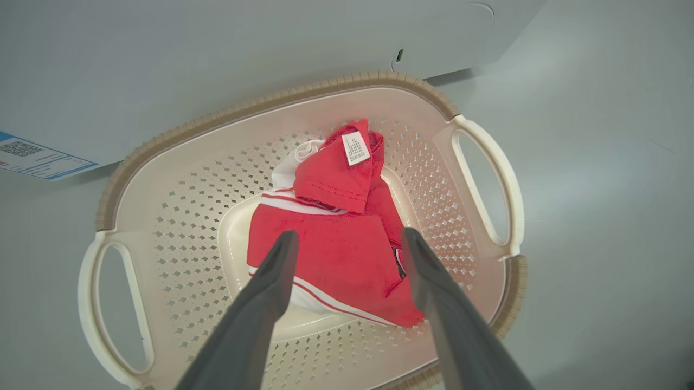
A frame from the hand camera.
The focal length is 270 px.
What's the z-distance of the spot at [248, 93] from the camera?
25.6 cm.
